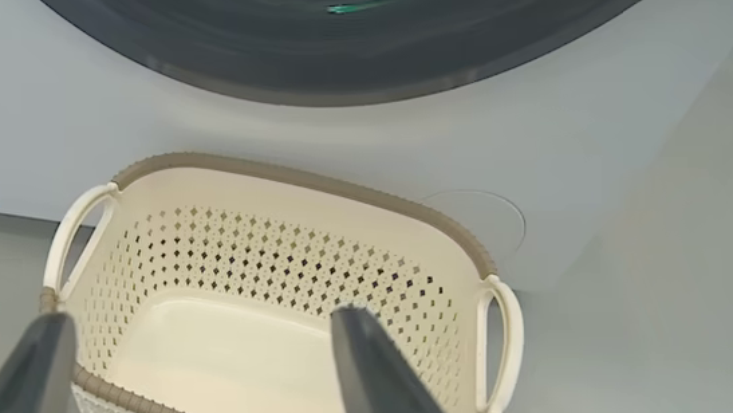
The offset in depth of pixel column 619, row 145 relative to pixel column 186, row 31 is 13.7 centimetres.
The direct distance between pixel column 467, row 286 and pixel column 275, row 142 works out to 17.3 centimetres.
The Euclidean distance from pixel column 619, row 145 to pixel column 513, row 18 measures 17.1 centimetres.
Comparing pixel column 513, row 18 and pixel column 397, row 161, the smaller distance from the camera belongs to pixel column 513, row 18.
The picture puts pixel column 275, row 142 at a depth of 50.1 centimetres.
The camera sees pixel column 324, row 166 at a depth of 52.0 centimetres.
